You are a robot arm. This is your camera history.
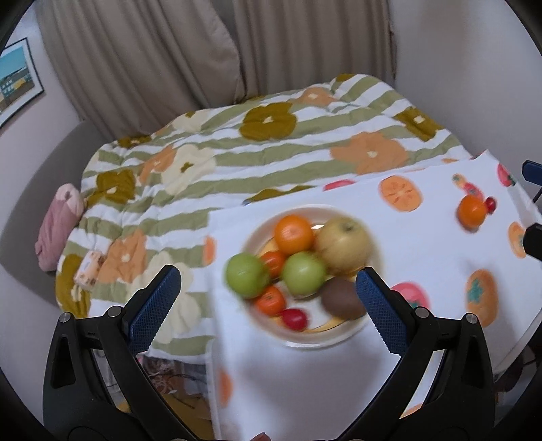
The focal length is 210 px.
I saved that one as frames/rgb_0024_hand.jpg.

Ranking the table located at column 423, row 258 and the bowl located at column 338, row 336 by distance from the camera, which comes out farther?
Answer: table
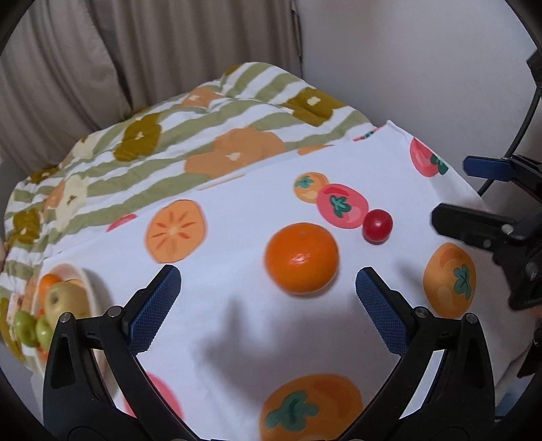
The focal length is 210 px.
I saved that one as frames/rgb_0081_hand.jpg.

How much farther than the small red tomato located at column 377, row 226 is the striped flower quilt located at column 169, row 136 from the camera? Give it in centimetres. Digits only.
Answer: 45.4
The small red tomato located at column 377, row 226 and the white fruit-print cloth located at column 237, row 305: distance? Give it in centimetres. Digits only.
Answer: 14.9
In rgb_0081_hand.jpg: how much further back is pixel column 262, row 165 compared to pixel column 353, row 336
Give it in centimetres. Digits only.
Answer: 15.2
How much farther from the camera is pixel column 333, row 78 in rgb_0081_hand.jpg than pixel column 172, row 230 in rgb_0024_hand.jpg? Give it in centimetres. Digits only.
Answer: 26.0
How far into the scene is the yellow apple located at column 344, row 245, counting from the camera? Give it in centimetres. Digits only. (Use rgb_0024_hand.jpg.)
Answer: 22.2
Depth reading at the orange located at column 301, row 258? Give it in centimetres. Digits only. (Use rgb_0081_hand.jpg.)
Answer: 14.5
